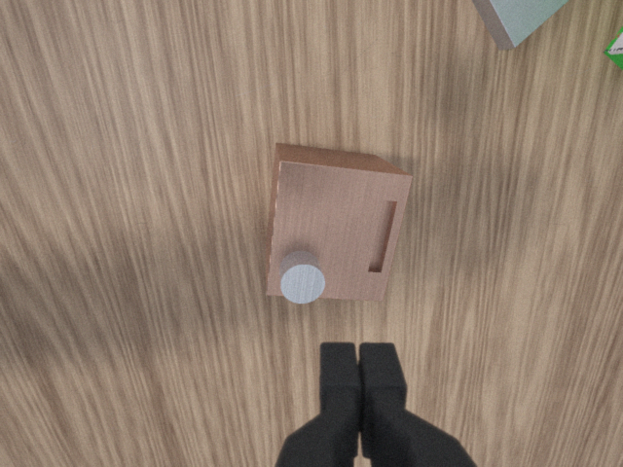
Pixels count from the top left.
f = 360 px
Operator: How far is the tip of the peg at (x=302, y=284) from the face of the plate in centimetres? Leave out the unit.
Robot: 1.9
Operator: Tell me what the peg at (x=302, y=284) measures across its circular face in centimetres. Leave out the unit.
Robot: 2.6
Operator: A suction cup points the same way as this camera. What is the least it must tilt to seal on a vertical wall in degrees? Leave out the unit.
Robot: 67
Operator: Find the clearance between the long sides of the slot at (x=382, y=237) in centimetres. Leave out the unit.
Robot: 0.9
